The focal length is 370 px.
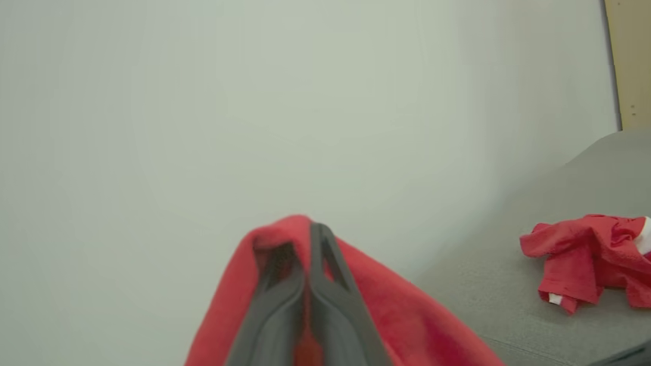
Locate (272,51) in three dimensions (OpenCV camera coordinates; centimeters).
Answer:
(-11.5, -28.6, 81.6)

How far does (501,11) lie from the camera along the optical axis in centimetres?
127.6

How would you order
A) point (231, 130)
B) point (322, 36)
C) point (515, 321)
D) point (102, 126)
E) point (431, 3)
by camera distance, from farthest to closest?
1. point (431, 3)
2. point (322, 36)
3. point (231, 130)
4. point (102, 126)
5. point (515, 321)

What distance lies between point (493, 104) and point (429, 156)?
358 millimetres

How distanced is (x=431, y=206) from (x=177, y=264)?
0.717 metres

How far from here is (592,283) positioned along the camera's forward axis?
18.26 inches

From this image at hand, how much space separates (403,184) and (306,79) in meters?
0.391

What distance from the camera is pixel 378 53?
97.7 cm

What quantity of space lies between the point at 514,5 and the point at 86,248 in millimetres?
1470

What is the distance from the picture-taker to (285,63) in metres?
0.832

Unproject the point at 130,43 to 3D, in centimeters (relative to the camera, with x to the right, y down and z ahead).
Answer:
(-35.2, -25.3, 66.6)

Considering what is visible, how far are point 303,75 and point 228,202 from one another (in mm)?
334

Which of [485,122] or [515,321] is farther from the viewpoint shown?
[485,122]

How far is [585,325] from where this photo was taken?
458 mm

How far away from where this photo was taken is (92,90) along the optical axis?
0.631 metres

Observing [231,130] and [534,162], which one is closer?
[231,130]

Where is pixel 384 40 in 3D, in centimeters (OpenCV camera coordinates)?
(15.3, -37.0, 98.5)

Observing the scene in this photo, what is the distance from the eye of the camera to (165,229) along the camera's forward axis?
2.273 feet

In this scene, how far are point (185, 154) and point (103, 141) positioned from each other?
0.142m

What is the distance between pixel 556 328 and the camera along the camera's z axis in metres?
0.473

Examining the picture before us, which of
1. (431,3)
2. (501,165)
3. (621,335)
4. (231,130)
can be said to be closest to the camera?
(621,335)

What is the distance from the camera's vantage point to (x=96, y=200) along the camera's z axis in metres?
0.632

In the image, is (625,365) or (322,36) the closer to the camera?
(625,365)
